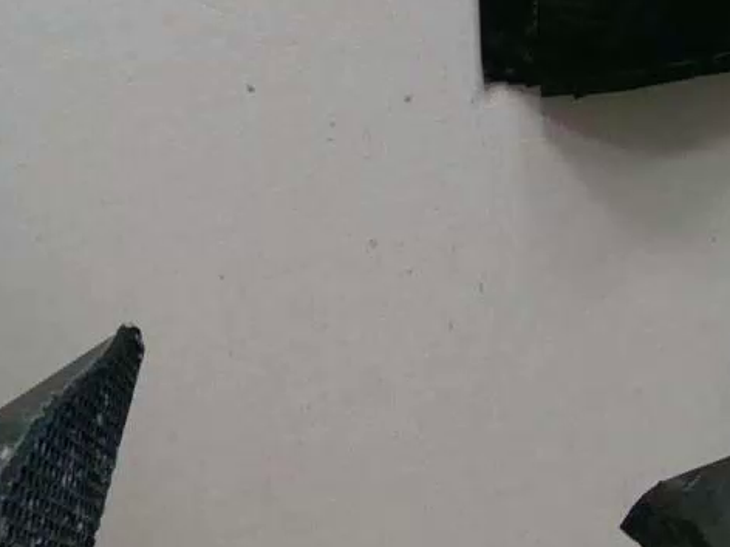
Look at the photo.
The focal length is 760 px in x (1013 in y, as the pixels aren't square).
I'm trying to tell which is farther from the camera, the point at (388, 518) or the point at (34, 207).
The point at (388, 518).

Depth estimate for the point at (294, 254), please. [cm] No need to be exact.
54cm.

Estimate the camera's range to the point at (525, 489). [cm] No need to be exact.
60cm.

